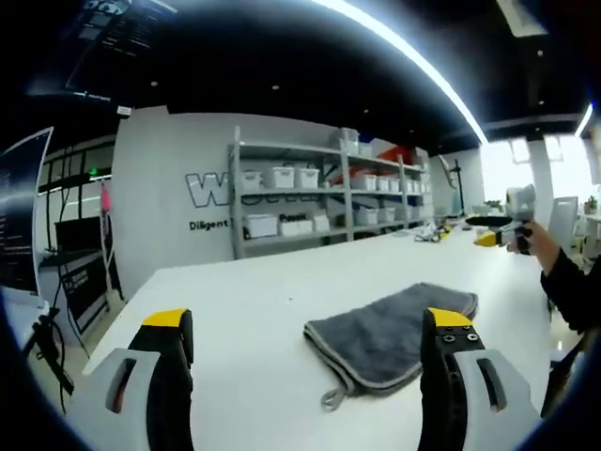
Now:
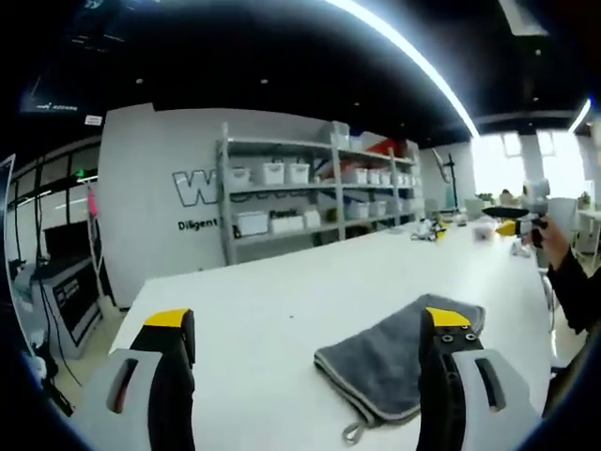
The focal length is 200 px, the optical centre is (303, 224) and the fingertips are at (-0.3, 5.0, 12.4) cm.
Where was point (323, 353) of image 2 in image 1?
[313, 325]
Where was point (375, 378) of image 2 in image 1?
[361, 348]
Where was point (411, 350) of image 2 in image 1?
[400, 327]
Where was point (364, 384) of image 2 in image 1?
[349, 353]
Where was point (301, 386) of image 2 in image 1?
[289, 354]
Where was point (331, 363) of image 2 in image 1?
[320, 333]
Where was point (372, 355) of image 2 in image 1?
[361, 330]
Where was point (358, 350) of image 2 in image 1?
[347, 325]
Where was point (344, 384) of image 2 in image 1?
[329, 352]
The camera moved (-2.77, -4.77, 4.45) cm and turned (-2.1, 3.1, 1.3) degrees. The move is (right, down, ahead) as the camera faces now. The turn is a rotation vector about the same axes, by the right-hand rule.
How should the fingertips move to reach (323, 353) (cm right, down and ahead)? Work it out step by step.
Same point in image 1: (313, 325)
Lens distortion: too large to triangulate
Depth ≈ 27.4 cm
Right of the camera ≈ 3.2 cm
Down from the camera ≈ 20.9 cm
Offset = (right, down, depth) − fingertips = (3.2, 20.9, 27.4) − (-0.3, 5.0, 12.4) = (3.5, 15.9, 15.0) cm
Between the fingers? no
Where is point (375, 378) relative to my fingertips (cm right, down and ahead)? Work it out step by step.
Same point in image 1: (361, 348)
Lens distortion: too large to triangulate
Depth ≈ 20.3 cm
Right of the camera ≈ 9.9 cm
Down from the camera ≈ 21.3 cm
Offset = (right, down, depth) − fingertips = (9.9, 21.3, 20.3) − (-0.3, 5.0, 12.4) = (10.2, 16.3, 7.9) cm
Between the fingers? no
